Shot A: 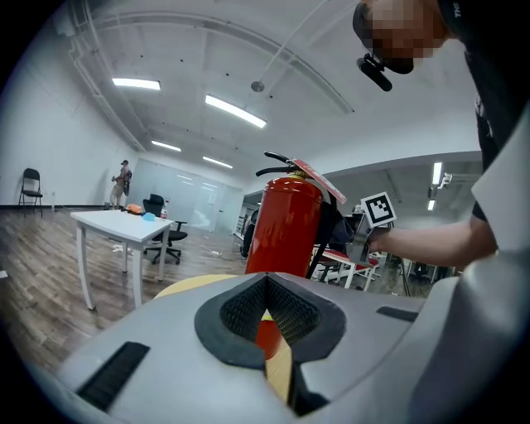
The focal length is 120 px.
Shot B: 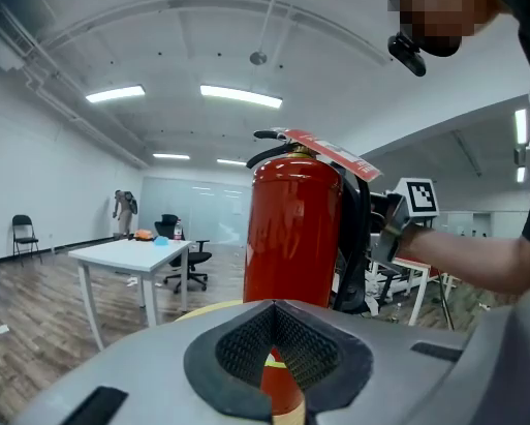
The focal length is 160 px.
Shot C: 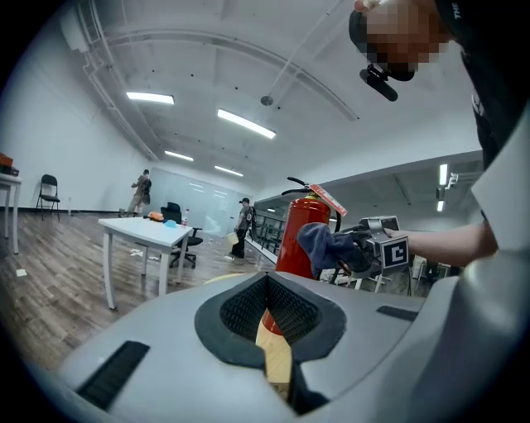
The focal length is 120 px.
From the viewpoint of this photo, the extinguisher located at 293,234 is 0.3 m away.
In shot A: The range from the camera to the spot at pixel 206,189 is 5.4 m.
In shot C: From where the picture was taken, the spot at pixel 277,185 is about 4.6 m away.
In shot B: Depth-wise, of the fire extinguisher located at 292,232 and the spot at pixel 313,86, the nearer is the fire extinguisher located at 292,232.
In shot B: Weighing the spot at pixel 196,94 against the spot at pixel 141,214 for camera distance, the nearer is the spot at pixel 196,94.
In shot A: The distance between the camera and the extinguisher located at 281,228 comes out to 0.2 m.
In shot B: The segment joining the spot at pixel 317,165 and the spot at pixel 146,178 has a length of 7.1 m.
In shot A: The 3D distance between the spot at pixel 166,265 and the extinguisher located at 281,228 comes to 2.2 m.
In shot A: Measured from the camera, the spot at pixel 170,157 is 4.6 m away.
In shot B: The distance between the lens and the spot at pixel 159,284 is 2.0 m.
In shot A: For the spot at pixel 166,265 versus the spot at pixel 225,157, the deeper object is the spot at pixel 225,157.
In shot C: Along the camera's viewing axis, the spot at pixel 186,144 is 4.6 m out.
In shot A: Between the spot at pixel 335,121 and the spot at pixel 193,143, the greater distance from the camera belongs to the spot at pixel 193,143.
